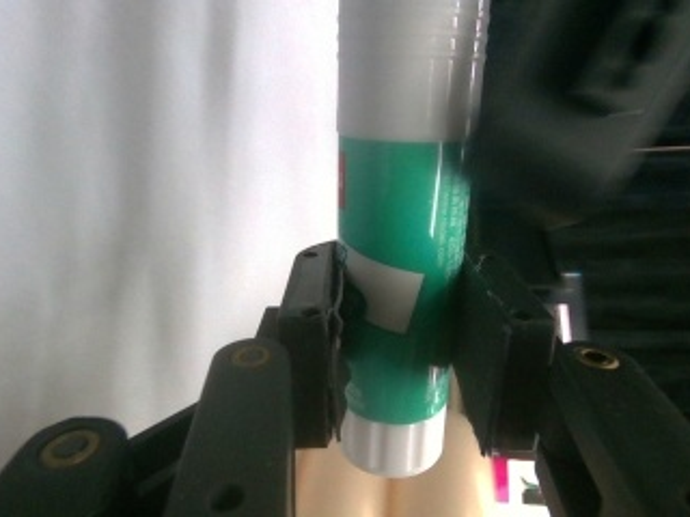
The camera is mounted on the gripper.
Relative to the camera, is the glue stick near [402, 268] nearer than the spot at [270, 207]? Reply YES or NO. YES
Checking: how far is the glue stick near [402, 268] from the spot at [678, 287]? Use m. 2.579 m
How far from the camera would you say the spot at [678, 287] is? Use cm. 215.1 cm
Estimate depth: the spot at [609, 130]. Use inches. 2.5 in
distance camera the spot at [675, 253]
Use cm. 216.0 cm
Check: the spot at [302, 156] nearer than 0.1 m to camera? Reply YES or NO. NO
